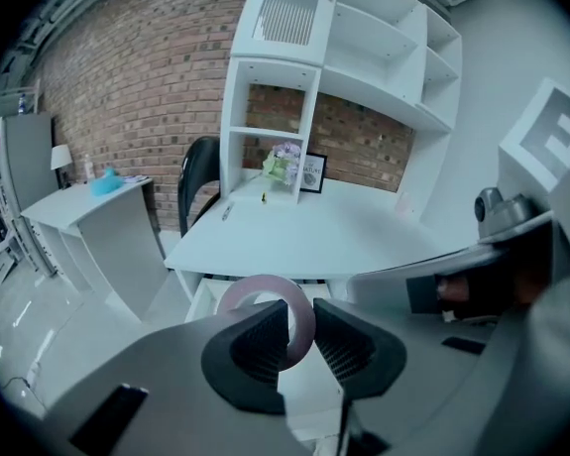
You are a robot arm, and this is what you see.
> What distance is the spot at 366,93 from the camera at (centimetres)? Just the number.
43.0
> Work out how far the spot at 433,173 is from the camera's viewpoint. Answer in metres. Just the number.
0.542
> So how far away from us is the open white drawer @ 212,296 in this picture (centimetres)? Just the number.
39.1
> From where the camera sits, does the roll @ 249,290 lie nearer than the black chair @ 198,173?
yes
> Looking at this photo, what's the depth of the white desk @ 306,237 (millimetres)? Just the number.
383
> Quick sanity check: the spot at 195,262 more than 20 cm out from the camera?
yes
